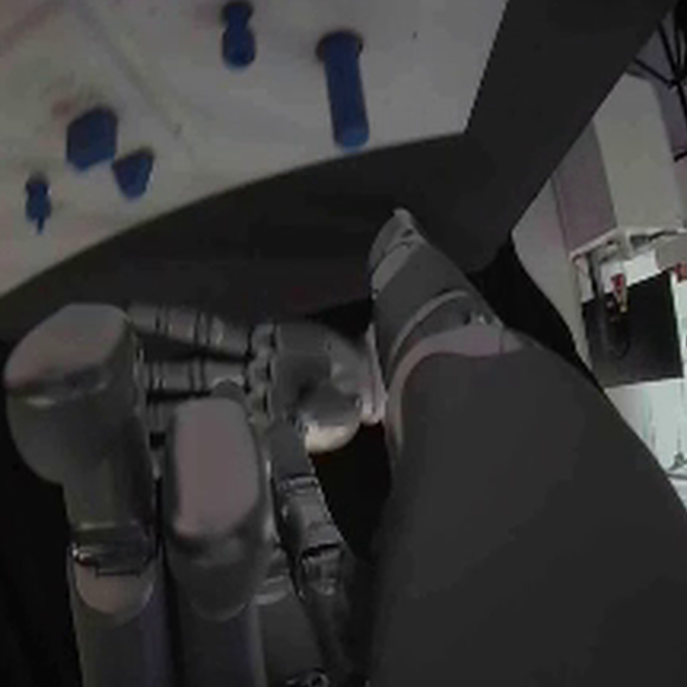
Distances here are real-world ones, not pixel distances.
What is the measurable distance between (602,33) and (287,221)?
0.273 m

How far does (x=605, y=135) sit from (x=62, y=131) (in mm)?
1697

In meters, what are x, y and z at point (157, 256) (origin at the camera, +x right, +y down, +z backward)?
(-0.164, -0.065, -0.367)

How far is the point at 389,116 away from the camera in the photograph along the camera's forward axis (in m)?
0.261

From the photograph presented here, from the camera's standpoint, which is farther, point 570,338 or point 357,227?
point 570,338

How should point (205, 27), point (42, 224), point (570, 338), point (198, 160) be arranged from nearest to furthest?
point (205, 27), point (42, 224), point (198, 160), point (570, 338)

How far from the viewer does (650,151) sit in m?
1.436

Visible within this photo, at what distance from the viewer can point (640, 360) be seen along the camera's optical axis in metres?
1.482

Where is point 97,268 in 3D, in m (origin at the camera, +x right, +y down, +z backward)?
(-0.213, -0.058, -0.345)

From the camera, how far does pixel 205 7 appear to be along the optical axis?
15.4 centimetres

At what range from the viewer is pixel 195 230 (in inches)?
13.68

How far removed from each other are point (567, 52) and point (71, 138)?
26.8 centimetres

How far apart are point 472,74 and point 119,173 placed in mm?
203

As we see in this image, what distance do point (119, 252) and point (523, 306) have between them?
1344 mm

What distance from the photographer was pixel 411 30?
192 millimetres

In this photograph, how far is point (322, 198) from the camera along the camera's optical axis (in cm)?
35.9

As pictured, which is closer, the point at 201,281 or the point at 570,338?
the point at 201,281

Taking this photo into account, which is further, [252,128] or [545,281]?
[545,281]

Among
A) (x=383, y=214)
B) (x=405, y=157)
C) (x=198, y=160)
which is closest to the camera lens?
(x=198, y=160)

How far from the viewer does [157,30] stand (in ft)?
0.513

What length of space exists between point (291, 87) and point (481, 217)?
0.322 m

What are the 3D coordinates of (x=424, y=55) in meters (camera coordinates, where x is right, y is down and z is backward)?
(0.039, -0.124, -0.212)

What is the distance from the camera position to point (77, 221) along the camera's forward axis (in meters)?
0.268
